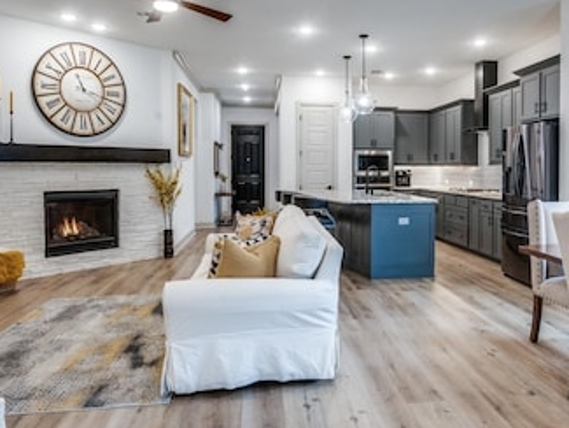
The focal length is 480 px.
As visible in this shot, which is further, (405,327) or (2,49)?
(2,49)

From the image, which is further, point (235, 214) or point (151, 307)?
point (235, 214)

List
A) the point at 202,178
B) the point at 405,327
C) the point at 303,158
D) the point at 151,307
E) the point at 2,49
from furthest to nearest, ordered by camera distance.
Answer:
the point at 202,178 → the point at 303,158 → the point at 2,49 → the point at 151,307 → the point at 405,327

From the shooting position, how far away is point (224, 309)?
2.74 meters

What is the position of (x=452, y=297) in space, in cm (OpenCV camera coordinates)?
(167, 81, 462)

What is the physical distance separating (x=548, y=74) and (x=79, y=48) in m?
5.51

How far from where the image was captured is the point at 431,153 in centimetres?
876

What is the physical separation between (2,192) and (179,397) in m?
4.02

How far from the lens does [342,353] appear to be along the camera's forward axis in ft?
11.0

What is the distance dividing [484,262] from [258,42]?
13.9ft

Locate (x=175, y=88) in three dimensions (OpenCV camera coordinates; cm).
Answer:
(-155, -187, 731)

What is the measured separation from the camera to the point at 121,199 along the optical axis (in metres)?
6.59

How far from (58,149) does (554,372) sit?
551 centimetres

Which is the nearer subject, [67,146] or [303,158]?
[67,146]

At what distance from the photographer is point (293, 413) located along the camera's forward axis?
2.59m

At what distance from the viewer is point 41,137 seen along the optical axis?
5.98 m

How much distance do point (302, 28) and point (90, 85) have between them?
272cm

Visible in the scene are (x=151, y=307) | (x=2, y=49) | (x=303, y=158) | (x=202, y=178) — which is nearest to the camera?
(x=151, y=307)

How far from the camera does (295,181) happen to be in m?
8.52

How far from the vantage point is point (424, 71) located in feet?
25.6

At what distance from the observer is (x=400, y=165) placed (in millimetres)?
8920

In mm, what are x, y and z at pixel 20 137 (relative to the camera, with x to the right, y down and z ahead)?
(-2925, -880, 5840)

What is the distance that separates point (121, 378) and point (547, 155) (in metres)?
4.27
